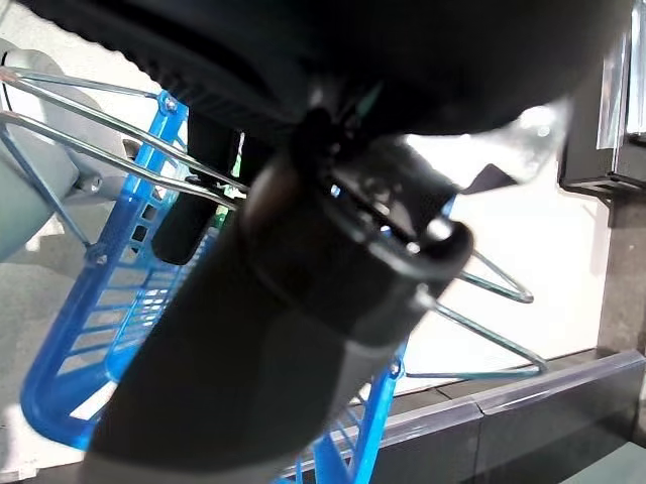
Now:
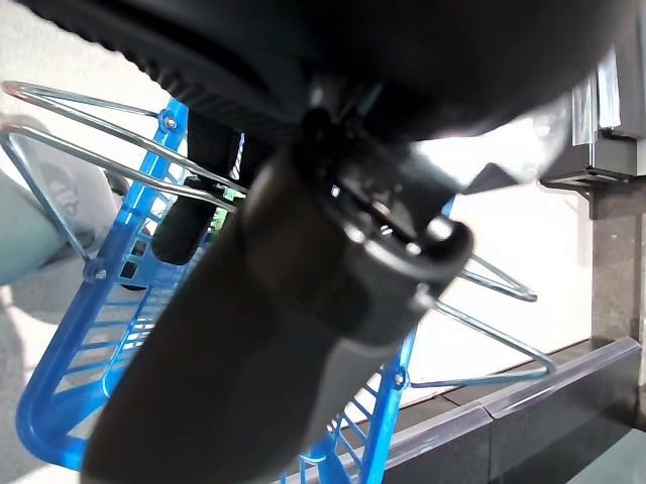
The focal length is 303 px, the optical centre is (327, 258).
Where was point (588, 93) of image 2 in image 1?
[618, 97]
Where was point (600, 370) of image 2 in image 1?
[600, 379]
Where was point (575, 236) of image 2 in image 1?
[591, 243]
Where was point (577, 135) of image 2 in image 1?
[602, 139]
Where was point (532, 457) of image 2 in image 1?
[520, 457]
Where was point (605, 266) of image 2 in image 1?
[618, 276]
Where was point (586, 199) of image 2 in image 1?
[607, 206]
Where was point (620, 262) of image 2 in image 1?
[634, 274]
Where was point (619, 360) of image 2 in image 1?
[622, 371]
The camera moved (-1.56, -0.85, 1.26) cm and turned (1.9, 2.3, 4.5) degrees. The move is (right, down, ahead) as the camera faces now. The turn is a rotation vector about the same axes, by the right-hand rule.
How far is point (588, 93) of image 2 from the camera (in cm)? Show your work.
Same point in image 1: (618, 97)
Lens distortion: small
Corrected for the turn = (618, 97) rotated by (-1.9, -2.3, -4.5) degrees = (579, 94)
Shift in x = 579 − 588 = -9 px, too small to triangulate
Depth by eye ≈ 82.4 cm
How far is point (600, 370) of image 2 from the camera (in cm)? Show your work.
Same point in image 1: (600, 379)
Lens distortion: small
Corrected for the turn = (600, 379) rotated by (-1.9, -2.3, -4.5) degrees = (591, 365)
Shift in x = 591 − 600 = -9 px, too small to triangulate
Depth by eye ≈ 88.6 cm
